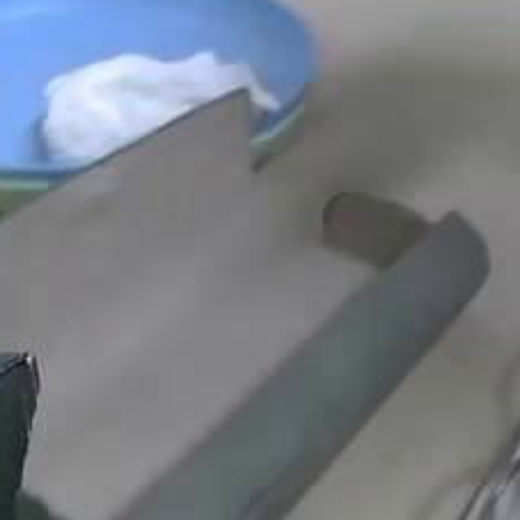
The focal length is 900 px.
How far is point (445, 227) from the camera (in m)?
0.265
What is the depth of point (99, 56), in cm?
40.6
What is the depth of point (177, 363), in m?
0.258
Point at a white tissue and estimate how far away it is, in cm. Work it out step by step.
Location: (113, 101)
Edges: (43, 127), (247, 68)
Span in pixels = sqrt((247 - 43)^2 + (127 - 68)^2) = 212 px
Physical span: about 7.4 cm
Depth = focal length * physical span / span in pixels = 900 * 7.4 / 212 = 31.4 cm
